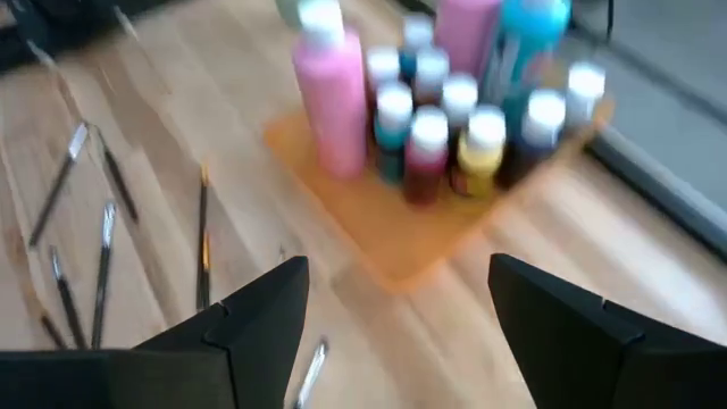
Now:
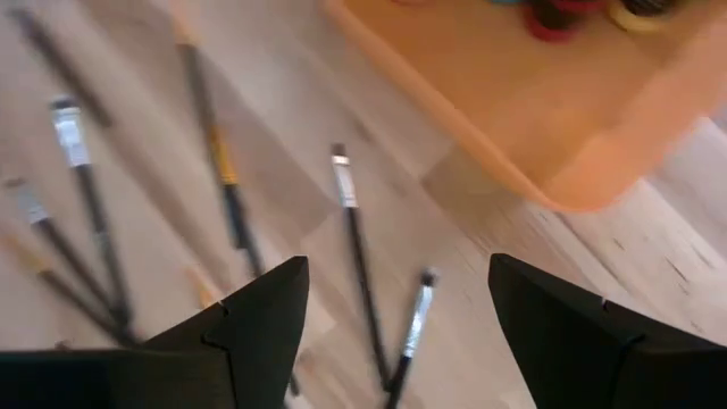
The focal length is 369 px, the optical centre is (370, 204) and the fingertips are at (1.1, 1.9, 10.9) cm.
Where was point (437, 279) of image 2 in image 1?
[329, 350]
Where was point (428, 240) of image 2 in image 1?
[328, 321]
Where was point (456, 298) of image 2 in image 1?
[341, 363]
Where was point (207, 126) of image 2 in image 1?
[202, 231]
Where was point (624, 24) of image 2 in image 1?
[456, 206]
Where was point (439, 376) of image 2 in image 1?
out of view
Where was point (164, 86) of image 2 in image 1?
[182, 207]
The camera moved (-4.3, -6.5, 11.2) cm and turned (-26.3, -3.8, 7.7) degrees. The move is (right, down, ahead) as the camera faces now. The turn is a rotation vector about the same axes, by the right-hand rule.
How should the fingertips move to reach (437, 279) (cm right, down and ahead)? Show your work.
Match in image 1: (329, 350)
Lens distortion: small
Without the rotation = (329, 350) rotated by (26.3, 3.8, -7.7) degrees = (363, 176)
Shift in y = 176 - 279 = -103 px
Pixels from centre = 176 - 204 = -28 px
Depth = (focal length × move down - pixels from centre × move ahead) / shift = (369 × (-6.5) - (-28) × 11.2) / (-103) = (-2398.5 - (-313.6)) / (-103) = -2084.9 / (-103) = 20.2 cm
Right of the camera = (x - centre x) × depth / focal length = (437 - 370) × 20.2 / 369 = 3.7 cm
Down from the camera = (y - centre y) × depth / focal length = (279 - 204) × 20.2 / 369 = 4.1 cm
Offset = (right, down, depth) - fingertips = (3.7, 4.1, 20.2) - (1.1, 1.9, 10.9) = (2.6, 2.2, 9.3) cm
Would the fingertips close on that exact spot? no
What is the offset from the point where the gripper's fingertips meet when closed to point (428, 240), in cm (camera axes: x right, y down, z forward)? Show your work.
Match in image 1: (328, 321)
Lens distortion: small
Without the rotation = (328, 321) rotated by (26.3, 3.8, -7.7) degrees = (358, 151)
Shift in y = 151 - 240 = -89 px
Pixels from centre = 151 - 204 = -53 px
Depth = (focal length × move down - pixels from centre × move ahead) / shift = (369 × (-6.5) - (-53) × 11.2) / (-89) = (-2398.5 - (-593.6)) / (-89) = -1804.9 / (-89) = 20.3 cm
Right of the camera = (x - centre x) × depth / focal length = (428 - 370) × 20.3 / 369 = 3.2 cm
Down from the camera = (y - centre y) × depth / focal length = (240 - 204) × 20.3 / 369 = 2.0 cm
Offset = (right, down, depth) - fingertips = (3.2, 2.0, 20.3) - (1.1, 1.9, 10.9) = (2.1, 0.1, 9.4) cm
Would the fingertips close on that exact spot? no
